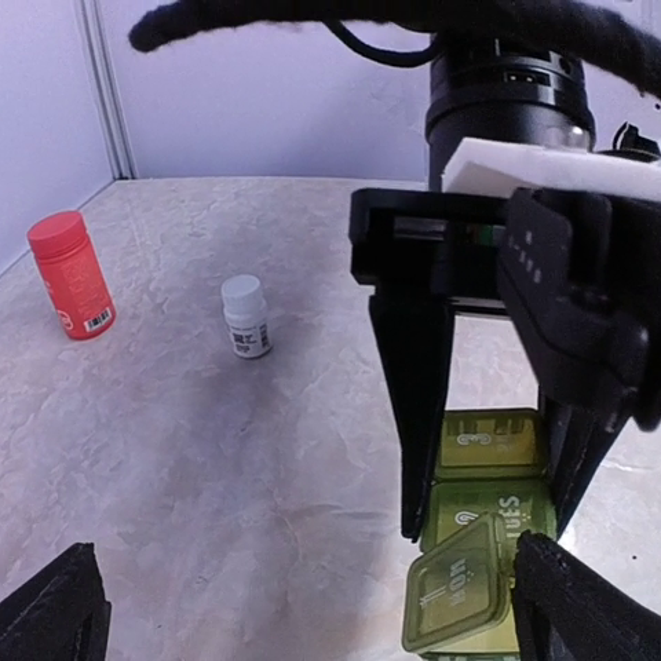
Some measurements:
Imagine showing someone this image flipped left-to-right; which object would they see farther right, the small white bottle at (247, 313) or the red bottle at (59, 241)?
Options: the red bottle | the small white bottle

the red bottle

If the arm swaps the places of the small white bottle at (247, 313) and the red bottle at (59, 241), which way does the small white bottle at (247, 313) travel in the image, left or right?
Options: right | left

left

